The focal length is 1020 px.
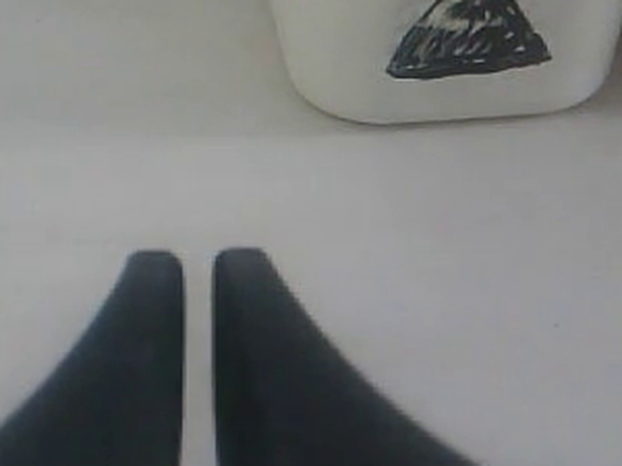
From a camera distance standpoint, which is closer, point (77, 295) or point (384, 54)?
point (77, 295)

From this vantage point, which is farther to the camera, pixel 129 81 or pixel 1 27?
pixel 1 27

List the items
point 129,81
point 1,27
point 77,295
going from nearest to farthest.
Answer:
1. point 77,295
2. point 129,81
3. point 1,27

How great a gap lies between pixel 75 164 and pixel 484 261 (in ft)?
0.606

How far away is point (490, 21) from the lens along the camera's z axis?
448 millimetres

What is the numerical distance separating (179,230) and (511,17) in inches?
6.73

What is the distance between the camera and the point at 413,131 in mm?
484

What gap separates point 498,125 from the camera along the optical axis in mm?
489

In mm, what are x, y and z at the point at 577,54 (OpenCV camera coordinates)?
(120, -81, 473)

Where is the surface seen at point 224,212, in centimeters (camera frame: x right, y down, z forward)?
(-3.6, -0.8, 43.4)

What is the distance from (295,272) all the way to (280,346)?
1.031 ft

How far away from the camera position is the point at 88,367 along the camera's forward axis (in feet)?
0.289

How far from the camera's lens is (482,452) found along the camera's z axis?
0.342 meters

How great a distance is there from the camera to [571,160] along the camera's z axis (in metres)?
0.467

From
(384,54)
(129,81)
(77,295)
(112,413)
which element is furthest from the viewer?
(129,81)

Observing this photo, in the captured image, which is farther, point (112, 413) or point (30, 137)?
point (30, 137)

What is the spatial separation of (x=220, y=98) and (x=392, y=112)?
87 mm

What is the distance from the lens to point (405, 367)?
369mm

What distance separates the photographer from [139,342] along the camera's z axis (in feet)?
0.302

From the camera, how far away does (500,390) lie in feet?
1.189

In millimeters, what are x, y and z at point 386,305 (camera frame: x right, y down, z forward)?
(28, 26, 393)

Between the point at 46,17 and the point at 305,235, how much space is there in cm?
24.9

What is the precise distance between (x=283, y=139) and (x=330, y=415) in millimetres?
403
